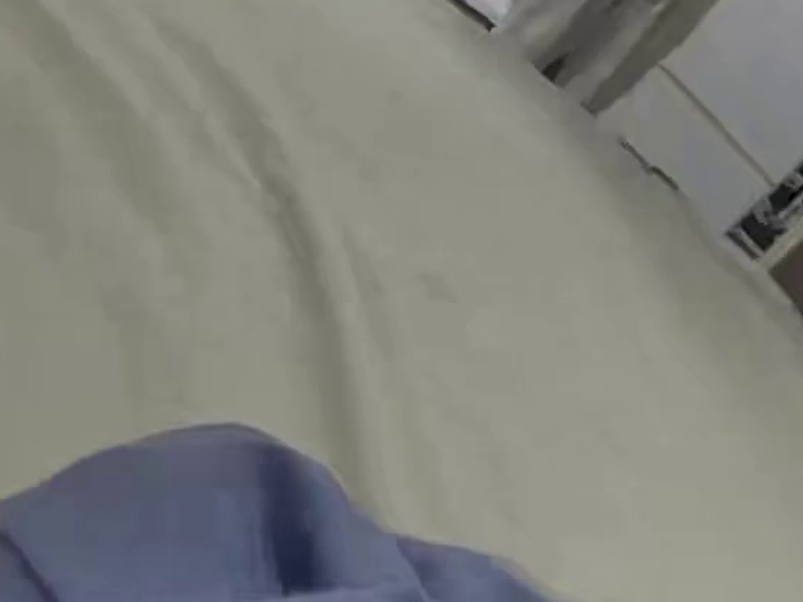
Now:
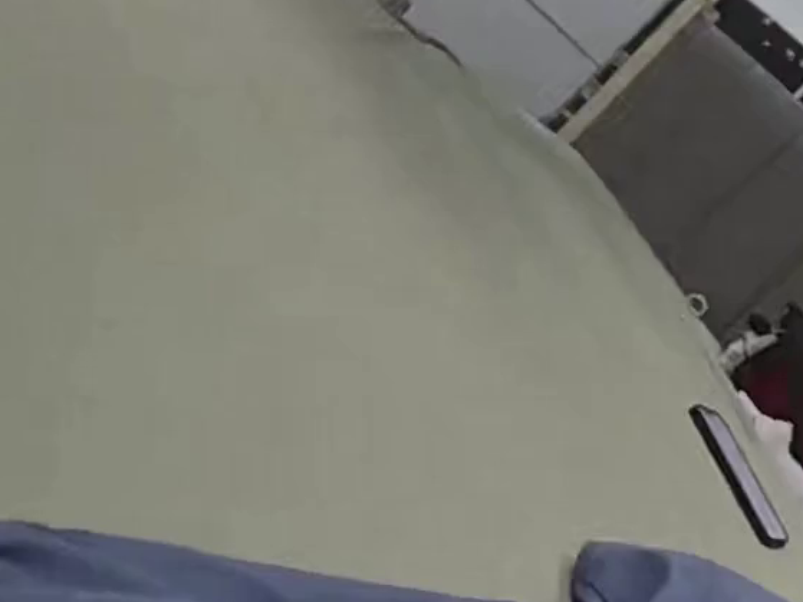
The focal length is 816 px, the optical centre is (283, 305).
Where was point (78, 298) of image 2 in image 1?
[554, 422]
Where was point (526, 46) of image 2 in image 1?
[714, 168]
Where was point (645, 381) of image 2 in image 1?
out of view
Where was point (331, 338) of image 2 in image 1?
[680, 459]
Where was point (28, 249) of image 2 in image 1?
[517, 380]
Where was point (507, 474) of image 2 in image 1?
[789, 577]
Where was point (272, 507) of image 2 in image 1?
[683, 590]
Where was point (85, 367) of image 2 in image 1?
[575, 477]
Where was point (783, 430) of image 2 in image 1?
out of view
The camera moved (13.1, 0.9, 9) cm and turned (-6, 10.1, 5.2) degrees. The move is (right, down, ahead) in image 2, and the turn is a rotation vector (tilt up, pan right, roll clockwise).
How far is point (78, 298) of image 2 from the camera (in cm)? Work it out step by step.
Match in image 1: (554, 422)
Lens distortion: too large to triangulate
Estimated depth ~ 27.7 cm
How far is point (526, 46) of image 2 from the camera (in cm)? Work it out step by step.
Match in image 1: (714, 168)
Lens distortion: too large to triangulate
Estimated depth ~ 338.4 cm
